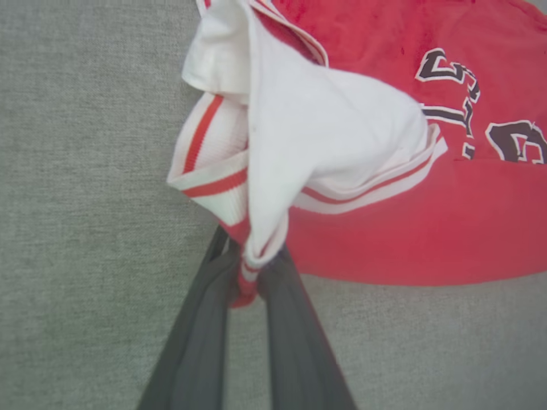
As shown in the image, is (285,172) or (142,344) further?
(142,344)

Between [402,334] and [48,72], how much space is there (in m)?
0.23

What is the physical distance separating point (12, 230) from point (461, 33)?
321mm

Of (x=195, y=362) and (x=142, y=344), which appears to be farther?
(x=142, y=344)

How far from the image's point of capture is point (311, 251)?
0.14 meters

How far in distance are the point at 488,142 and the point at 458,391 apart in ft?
0.56

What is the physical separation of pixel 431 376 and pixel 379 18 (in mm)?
231

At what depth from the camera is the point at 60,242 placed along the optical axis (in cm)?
11.5

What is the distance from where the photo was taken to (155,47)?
5.62 inches

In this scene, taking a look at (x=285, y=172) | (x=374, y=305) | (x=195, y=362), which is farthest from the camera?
(x=374, y=305)

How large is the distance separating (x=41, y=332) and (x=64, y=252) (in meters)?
0.03

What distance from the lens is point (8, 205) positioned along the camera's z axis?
111 millimetres

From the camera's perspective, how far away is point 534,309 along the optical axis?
20.9 centimetres

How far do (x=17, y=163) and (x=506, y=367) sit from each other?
1.041ft

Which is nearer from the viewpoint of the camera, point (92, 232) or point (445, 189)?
point (92, 232)

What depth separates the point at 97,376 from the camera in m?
0.12

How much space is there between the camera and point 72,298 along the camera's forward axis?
0.375ft

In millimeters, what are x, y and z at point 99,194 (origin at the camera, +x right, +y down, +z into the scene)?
(-79, -5, 123)

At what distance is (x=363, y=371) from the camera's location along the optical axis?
0.16 meters

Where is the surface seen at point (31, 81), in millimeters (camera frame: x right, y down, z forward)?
(-114, -59, 122)

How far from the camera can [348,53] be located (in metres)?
0.17

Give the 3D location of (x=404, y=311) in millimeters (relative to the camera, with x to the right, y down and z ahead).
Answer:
(78, 63, 169)

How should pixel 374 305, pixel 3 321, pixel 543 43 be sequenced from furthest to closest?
1. pixel 543 43
2. pixel 374 305
3. pixel 3 321
